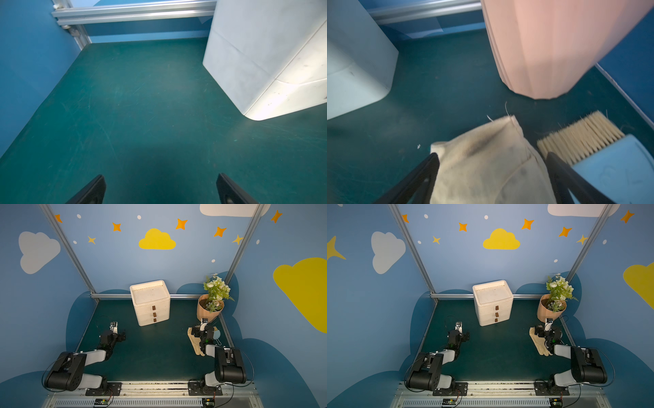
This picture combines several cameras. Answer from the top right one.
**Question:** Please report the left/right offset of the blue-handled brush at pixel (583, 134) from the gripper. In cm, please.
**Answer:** Right: 13.3cm.

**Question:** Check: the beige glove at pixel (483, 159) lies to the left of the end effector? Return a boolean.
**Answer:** True

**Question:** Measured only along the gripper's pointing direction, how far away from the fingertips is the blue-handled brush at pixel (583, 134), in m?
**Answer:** About 0.064m.

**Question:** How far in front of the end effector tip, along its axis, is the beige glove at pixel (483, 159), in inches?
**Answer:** About 1.6in.

